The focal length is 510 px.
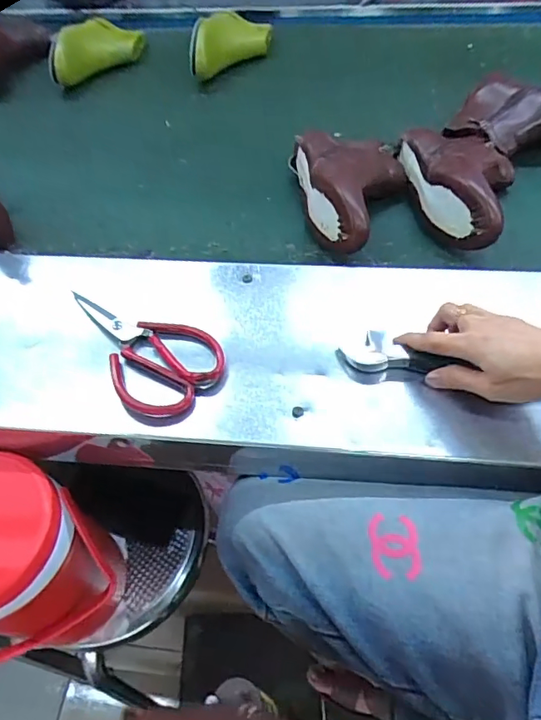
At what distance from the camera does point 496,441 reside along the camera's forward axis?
437 millimetres

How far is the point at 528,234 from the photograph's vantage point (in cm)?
64.2

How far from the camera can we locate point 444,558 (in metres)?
0.406

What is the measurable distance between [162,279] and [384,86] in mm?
882

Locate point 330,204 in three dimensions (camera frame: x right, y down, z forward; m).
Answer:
(0.069, -0.179, 0.588)

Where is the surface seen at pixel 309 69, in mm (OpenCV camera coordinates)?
(80, -600, 1055)

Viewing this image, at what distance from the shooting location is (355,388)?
47.8cm

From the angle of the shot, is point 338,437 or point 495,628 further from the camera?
point 338,437

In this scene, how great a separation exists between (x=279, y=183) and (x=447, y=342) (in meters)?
0.429

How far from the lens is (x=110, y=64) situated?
3.040 ft

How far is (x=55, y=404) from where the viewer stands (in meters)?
0.484

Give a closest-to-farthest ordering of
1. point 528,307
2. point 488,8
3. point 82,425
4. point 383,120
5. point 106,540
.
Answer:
point 82,425 → point 528,307 → point 106,540 → point 488,8 → point 383,120

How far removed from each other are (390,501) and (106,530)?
1.330 ft

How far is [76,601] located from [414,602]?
14.09 inches

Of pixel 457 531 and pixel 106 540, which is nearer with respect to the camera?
pixel 457 531

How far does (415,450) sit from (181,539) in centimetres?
37.9

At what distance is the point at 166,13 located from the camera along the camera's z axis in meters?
0.991

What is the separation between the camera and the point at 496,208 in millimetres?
573

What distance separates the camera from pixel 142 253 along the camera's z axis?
646mm

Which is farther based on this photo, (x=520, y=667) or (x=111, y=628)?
(x=111, y=628)

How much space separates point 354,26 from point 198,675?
130.5 cm

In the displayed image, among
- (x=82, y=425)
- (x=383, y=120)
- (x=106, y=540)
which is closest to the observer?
(x=82, y=425)

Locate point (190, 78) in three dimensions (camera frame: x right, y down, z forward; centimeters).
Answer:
(-13.5, -47.5, 86.2)
